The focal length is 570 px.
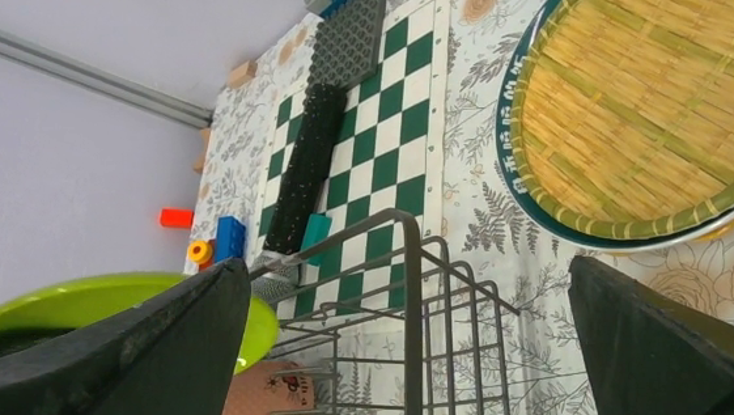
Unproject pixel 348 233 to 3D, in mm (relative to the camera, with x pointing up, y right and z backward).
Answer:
(-16, -10, -348)

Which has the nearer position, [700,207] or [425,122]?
[700,207]

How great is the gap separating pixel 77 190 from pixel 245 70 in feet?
1.05

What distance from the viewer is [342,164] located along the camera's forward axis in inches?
23.17

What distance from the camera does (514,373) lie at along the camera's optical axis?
0.35m

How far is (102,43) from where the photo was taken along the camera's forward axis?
2.903ft

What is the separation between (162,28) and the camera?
846 mm

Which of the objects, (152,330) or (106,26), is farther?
(106,26)

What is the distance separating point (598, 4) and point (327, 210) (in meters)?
0.34

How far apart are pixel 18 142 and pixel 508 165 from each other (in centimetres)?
79.8

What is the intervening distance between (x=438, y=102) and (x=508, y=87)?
11.7 centimetres

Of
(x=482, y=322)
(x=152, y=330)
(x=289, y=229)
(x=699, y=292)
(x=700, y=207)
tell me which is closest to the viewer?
(x=152, y=330)

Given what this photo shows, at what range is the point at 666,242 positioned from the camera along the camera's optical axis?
25.8 cm

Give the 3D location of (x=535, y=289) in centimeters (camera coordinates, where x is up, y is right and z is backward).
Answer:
(-5.2, 10.8, -35.3)

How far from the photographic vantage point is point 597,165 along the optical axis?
12.16 inches

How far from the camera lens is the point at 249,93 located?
2.879ft

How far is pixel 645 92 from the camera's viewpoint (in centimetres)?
30.1

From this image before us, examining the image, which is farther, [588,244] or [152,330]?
[588,244]

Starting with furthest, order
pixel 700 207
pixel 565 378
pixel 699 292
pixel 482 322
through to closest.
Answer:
pixel 482 322
pixel 565 378
pixel 699 292
pixel 700 207

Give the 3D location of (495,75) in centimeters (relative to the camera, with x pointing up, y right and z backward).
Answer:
(10.5, 10.2, -44.1)

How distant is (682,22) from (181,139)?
893mm

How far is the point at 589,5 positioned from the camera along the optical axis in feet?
1.10

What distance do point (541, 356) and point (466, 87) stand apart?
0.23 m
